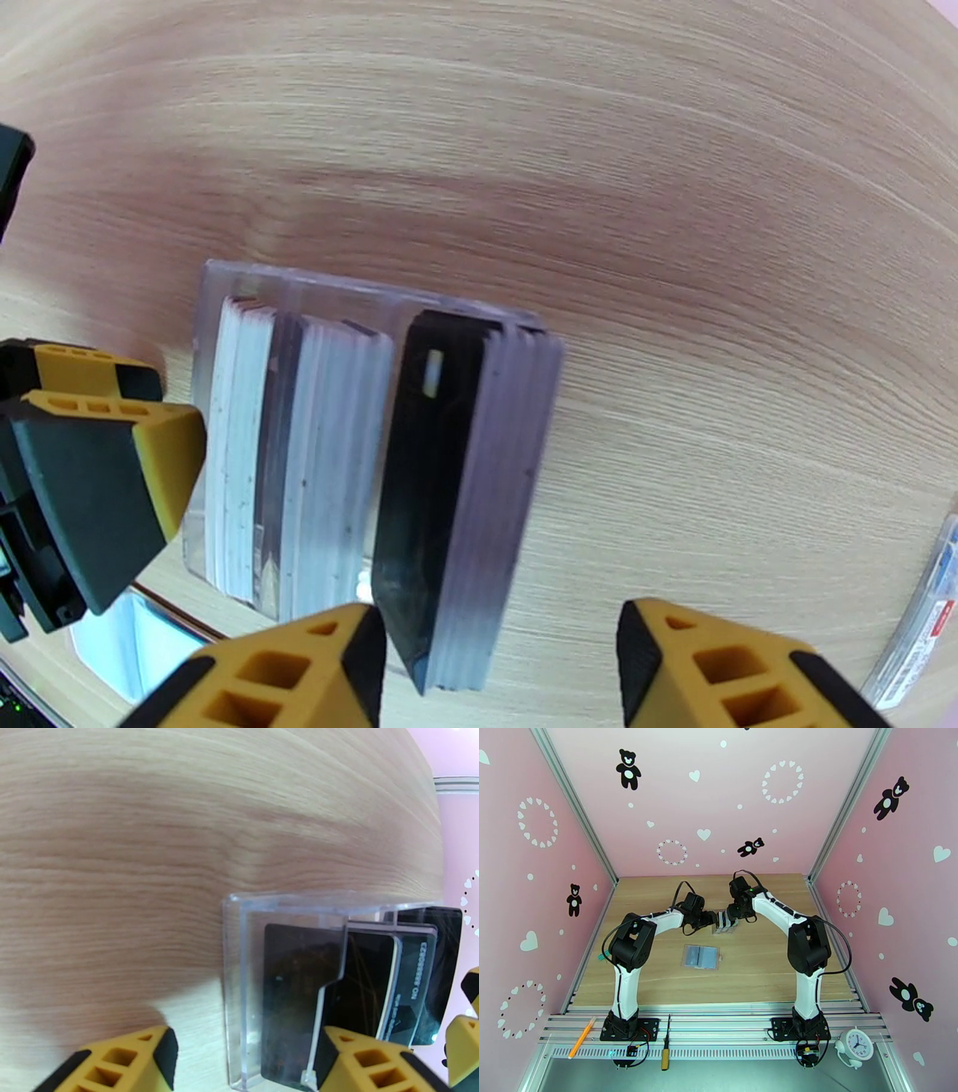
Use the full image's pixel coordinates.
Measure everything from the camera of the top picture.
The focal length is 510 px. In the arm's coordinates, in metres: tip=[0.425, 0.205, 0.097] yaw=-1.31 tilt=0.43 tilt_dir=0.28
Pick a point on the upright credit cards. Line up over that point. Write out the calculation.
Upright credit cards: pixel (438, 479)
Going straight down, the gripper lands at: (505, 605)
Offset right in the image ≈ -0.013 m
Offset up in the image ≈ 0.027 m
Image right, in the arm's axes = (cos(yaw), sin(yaw)) = (cos(-1.31), sin(-1.31)) = (0.258, -0.966)
Image up, in the arm's axes = (-sin(yaw), cos(yaw)) = (0.966, 0.258)
Move = offset right × image right + offset up × image up = -0.013 × (0.258, -0.966) + 0.027 × (0.966, 0.258) = (0.023, 0.020) m
New position = tip + move = (0.425, 0.205) + (0.023, 0.020) = (0.448, 0.225) m
Length of the move = √(0.023² + 0.020²) = 0.030 m
Lined up already (within 0.02 m)? 0.030 ≥ 0.02, so no
